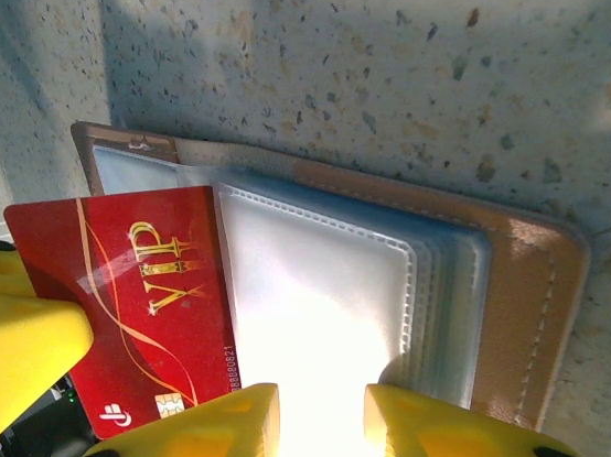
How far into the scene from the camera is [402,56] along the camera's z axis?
2.84 inches

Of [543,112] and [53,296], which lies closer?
[543,112]

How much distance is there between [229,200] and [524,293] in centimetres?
6.5

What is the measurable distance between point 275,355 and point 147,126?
0.09m

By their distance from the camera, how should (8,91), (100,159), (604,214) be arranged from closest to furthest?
1. (604,214)
2. (100,159)
3. (8,91)

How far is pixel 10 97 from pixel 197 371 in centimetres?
20.4

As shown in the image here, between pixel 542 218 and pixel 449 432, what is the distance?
1.46 inches

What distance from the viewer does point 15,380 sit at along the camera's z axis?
10.8 centimetres

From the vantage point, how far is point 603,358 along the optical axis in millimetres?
66

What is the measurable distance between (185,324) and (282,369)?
1.26 inches

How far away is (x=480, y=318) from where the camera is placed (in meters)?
0.07

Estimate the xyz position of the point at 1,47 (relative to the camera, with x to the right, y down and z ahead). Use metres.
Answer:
(-0.149, -0.089, 0.218)

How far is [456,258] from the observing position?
0.07 meters

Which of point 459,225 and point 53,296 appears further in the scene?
point 53,296

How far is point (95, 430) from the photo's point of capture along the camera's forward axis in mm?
138

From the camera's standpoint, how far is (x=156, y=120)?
0.450 feet

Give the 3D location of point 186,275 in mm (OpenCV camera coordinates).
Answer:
(-32, 13, 117)

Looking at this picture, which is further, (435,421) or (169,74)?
(169,74)

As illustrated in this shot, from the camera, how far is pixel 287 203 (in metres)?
0.09

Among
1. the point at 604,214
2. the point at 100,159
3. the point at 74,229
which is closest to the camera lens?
the point at 604,214

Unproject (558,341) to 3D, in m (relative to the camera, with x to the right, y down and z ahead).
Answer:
(0.041, 0.019, 0.068)

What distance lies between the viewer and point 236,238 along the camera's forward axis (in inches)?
4.11

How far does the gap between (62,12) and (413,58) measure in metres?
0.14
